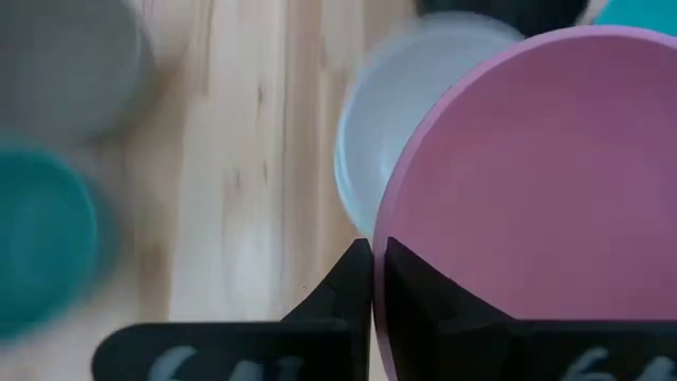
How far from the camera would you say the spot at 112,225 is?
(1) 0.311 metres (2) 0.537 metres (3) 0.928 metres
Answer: 1
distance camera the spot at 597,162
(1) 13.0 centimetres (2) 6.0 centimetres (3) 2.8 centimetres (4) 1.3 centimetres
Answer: 1
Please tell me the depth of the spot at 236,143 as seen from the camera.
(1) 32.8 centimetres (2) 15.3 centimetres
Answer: 1
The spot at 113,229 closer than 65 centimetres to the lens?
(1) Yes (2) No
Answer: 1
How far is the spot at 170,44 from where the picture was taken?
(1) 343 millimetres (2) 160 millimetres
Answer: 1
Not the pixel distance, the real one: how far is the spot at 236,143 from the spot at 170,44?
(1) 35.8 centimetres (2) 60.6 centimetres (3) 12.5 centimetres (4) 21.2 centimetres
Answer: 3
